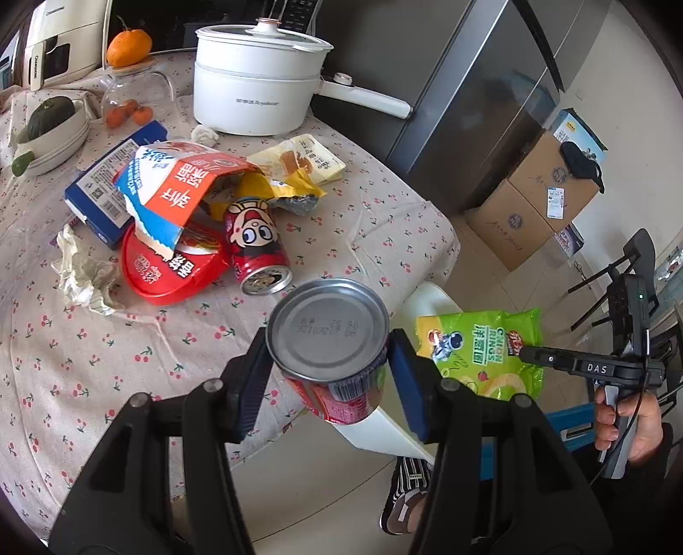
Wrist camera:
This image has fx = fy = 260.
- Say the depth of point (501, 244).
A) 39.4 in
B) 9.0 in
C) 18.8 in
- A
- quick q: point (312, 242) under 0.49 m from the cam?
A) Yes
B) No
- A
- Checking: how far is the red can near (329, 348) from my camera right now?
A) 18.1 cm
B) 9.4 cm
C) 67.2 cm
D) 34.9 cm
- B
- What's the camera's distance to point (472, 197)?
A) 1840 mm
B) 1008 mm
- B
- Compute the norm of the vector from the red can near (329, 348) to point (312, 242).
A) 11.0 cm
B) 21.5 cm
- B
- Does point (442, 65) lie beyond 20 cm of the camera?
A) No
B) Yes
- B
